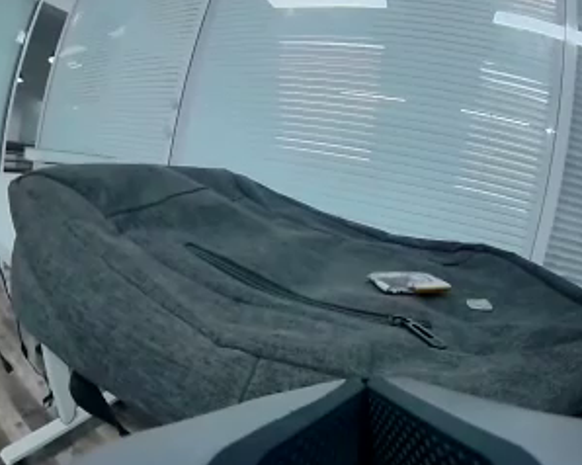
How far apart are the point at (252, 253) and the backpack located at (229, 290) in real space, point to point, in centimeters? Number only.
6.0
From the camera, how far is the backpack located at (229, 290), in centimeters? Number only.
16.0
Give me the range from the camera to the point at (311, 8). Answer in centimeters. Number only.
76.2
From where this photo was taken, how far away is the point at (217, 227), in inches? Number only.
9.1
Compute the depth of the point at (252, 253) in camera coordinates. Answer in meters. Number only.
0.218
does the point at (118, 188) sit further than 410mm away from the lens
no
